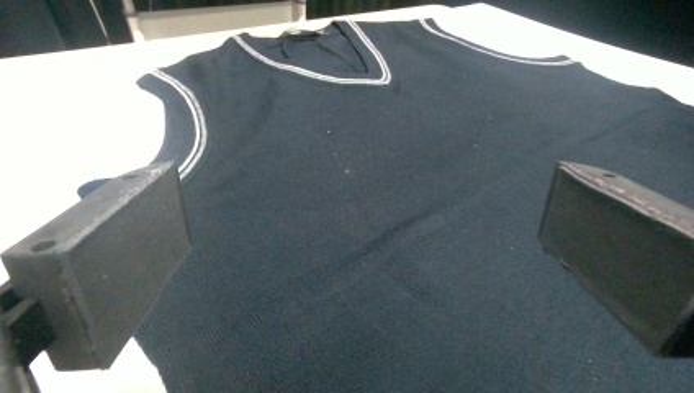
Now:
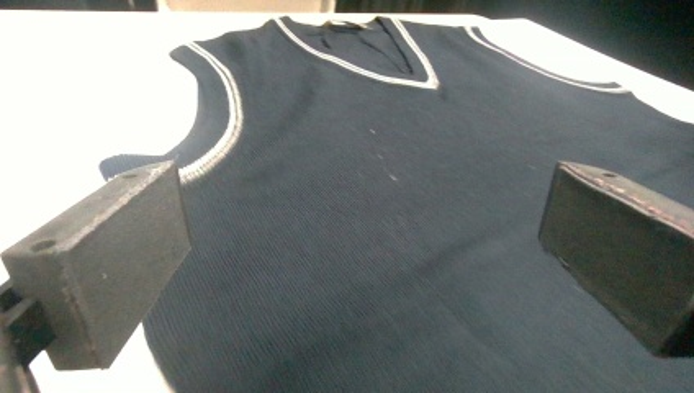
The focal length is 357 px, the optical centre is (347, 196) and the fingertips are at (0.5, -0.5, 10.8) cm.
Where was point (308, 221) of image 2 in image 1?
[267, 219]
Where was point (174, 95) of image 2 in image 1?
[142, 121]
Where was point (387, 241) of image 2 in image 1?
[338, 227]
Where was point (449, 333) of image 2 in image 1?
[392, 297]
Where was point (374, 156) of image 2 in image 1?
[329, 154]
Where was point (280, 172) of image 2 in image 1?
[242, 179]
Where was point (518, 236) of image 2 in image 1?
[458, 209]
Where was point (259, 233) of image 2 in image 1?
[224, 234]
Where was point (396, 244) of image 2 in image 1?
[347, 229]
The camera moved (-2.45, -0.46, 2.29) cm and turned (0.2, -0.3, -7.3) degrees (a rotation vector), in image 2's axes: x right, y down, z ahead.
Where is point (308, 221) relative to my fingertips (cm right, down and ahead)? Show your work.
Match in image 1: (267, 219)
Lens distortion: small
With the camera's turn undone = (267, 219) rotated by (-0.2, 0.3, 7.3) degrees = (267, 210)
Parallax in x = 267 − 308 = -41 px
Pixels from centre = 267 − 347 = -80 px
Depth = (focal length × move right − pixels from centre × move ahead) / parallax = (357 × (-2.45) − (-80) × 2.29) / (-41) = (-874.65 − (-183.2)) / (-41) = -691.45 / (-41) = 16.9 cm
Right of the camera = (x − centre x) × depth / focal length = (308 − 347) × 16.9 / 357 = -1.8 cm
Down from the camera = (y − centre y) × depth / focal length = (221 − 196) × 16.9 / 357 = 1.2 cm
Offset = (right, down, depth) − fingertips = (-1.8, 1.2, 16.9) − (0.5, -0.5, 10.8) = (-2.3, 1.7, 6.1) cm
Between the fingers? no
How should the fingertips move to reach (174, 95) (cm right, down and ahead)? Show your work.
Match in image 1: (142, 121)
Lens distortion: small
With the camera's turn undone = (142, 121) rotated by (-0.2, 0.3, 7.3) degrees = (156, 97)
Parallax in x = 156 − 174 = -18 px
Pixels from centre = 156 − 347 = -191 px
Depth = (focal length × move right − pixels from centre × move ahead) / parallax = (357 × (-2.45) − (-191) × 2.29) / (-18) = (-874.65 − (-437.39)) / (-18) = -437.26 / (-18) = 24.3 cm
Right of the camera ≈ -11.9 cm
Down from the camera ≈ -7.0 cm
Offset = (right, down, depth) − fingertips = (-11.9, -7.0, 24.3) − (0.5, -0.5, 10.8) = (-12.4, -6.5, 13.5) cm
Between the fingers? no
